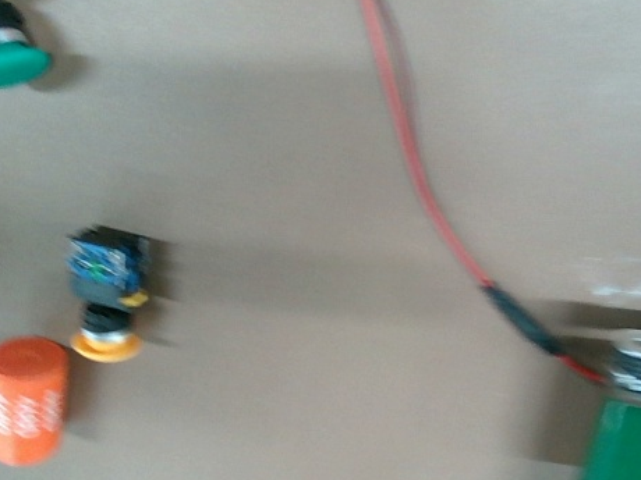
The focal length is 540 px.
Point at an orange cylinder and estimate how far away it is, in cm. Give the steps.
Location: (27, 369)
Edges: (24, 465), (27, 337)
Span in pixels = √((27 − 24)² + (465 − 337)²) = 128 px
Real span ≈ 9.2 cm
Distance from the camera = focal length × real span ÷ span in pixels = 540 × 9.2 ÷ 128 = 38.8 cm
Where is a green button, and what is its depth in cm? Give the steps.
Location: (14, 63)
Edges: (5, 44), (13, 84)
Span in pixels = √((13 − 5)² + (84 − 44)²) = 41 px
Real span ≈ 2.0 cm
Distance from the camera = focal length × real span ÷ span in pixels = 540 × 2.0 ÷ 41 = 26.3 cm
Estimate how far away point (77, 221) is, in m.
0.336
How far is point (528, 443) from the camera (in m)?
0.352
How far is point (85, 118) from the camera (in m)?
0.306
